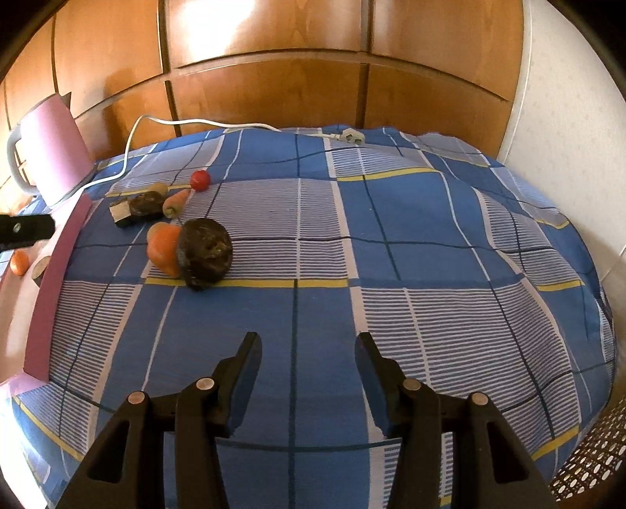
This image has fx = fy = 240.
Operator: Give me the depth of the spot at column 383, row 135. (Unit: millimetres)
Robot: ~391 mm
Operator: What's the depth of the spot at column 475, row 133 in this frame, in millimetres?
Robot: ~396 mm
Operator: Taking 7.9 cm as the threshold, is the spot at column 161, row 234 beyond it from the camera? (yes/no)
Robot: yes
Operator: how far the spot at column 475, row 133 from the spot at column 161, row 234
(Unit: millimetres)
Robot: ~639 mm
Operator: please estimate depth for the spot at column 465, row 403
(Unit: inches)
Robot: ~2.4 in
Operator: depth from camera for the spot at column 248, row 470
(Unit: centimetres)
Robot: ~8.6 cm
